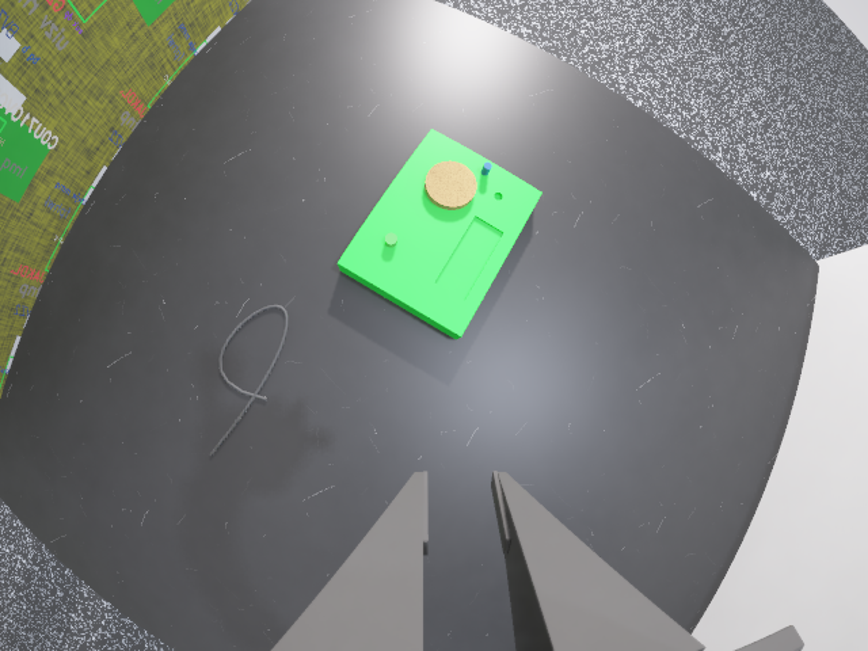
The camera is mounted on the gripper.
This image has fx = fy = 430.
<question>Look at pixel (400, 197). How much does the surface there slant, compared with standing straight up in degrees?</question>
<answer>Roughly 90 deg.</answer>
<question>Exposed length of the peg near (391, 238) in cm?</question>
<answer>Roughly 0.9 cm.</answer>
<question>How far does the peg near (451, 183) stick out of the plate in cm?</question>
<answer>Roughly 0.9 cm.</answer>
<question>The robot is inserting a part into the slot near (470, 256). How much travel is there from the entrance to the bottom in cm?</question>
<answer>Roughly 0.3 cm.</answer>
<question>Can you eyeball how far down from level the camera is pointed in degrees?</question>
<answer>Roughly 81 deg.</answer>
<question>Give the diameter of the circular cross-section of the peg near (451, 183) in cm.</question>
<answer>Roughly 5.0 cm.</answer>
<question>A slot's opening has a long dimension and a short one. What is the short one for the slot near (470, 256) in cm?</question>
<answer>Roughly 3.2 cm.</answer>
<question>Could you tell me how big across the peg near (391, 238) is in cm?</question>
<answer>Roughly 1.1 cm.</answer>
